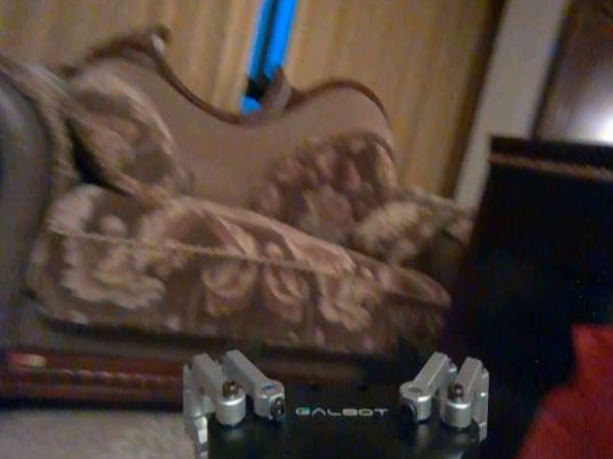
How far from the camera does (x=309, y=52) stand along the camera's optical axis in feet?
7.884

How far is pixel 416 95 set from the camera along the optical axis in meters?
2.853

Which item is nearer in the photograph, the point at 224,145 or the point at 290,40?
the point at 224,145

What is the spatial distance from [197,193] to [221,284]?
2.536ft

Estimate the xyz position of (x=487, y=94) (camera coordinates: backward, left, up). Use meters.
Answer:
(-2.602, -1.427, 0.799)

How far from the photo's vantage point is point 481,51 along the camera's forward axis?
3.017m

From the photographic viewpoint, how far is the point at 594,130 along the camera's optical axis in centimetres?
225.7

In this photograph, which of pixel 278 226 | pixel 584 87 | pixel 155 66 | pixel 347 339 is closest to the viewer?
pixel 347 339

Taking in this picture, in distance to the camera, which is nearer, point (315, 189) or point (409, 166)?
point (315, 189)

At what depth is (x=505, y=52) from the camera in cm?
251.4

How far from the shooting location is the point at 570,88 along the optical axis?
2150 millimetres

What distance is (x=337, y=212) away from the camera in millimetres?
1645

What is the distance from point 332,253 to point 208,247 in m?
0.393

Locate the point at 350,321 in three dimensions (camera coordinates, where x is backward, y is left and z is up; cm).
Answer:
(-101.3, -13.3, -20.9)

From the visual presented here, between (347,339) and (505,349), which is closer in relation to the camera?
(505,349)

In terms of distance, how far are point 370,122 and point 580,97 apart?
1454 mm

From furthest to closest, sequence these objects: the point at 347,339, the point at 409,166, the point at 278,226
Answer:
the point at 409,166, the point at 278,226, the point at 347,339

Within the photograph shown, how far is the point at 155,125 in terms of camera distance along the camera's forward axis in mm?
947

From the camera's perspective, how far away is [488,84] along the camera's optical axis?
2.606m

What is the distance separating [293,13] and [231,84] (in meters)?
0.594

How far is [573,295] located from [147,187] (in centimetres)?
94.0

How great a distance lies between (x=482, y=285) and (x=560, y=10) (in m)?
2.283

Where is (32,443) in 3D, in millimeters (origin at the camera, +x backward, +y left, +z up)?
(-781, 632, -370)
